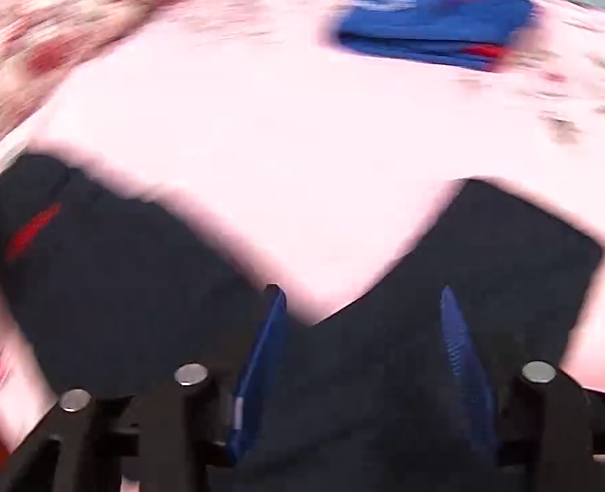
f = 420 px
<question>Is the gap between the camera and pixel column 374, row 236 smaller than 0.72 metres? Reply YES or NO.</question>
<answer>YES.</answer>
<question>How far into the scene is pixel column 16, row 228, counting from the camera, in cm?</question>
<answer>34.9 centimetres.</answer>
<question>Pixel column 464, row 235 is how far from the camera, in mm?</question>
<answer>283 millimetres.</answer>
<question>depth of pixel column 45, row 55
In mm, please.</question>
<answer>505 millimetres.</answer>
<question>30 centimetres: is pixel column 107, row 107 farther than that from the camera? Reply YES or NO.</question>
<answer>YES.</answer>
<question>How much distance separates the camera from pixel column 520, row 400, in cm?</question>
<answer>7.5 centimetres.</answer>
